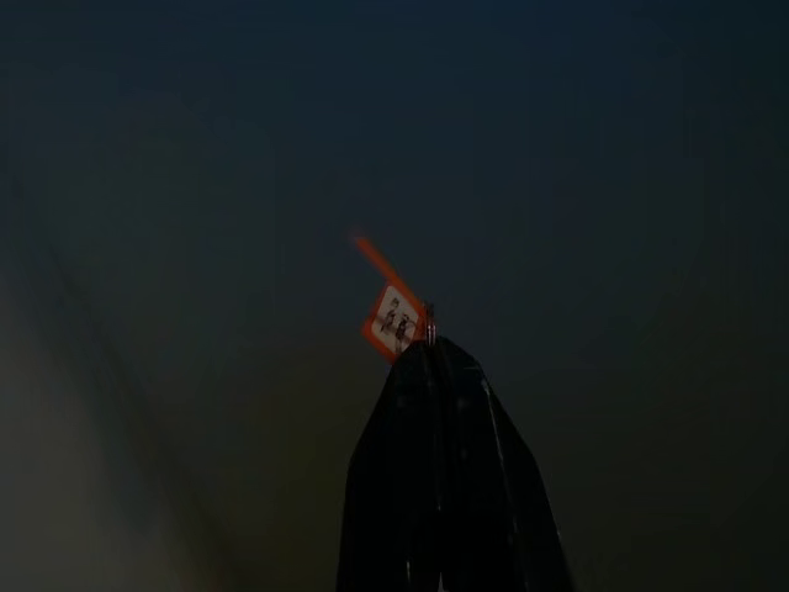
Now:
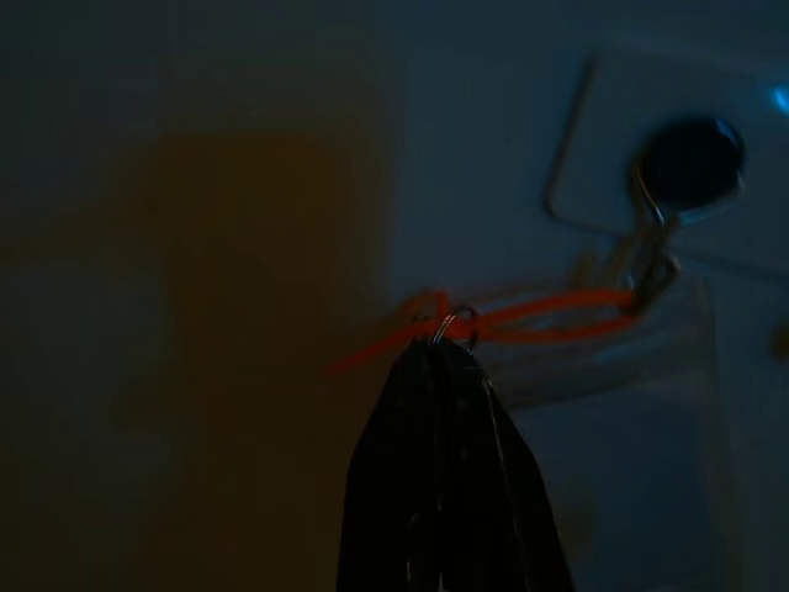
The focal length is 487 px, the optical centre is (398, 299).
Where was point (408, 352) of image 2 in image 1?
on the gripper
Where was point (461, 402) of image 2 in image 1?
on the gripper
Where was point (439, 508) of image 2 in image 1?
on the gripper
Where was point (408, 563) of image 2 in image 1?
on the gripper
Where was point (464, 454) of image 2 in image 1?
on the gripper
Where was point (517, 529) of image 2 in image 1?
on the gripper
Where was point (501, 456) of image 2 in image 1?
on the gripper
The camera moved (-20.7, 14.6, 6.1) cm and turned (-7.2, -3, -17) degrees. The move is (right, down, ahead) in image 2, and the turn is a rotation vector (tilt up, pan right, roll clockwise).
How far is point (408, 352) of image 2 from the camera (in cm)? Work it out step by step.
Match in image 1: it moves with the camera, so can't triangulate
Depth by eye: about 10.0 cm
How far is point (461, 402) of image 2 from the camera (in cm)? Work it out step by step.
Match in image 1: it moves with the camera, so can't triangulate
Depth by eye: about 7.9 cm
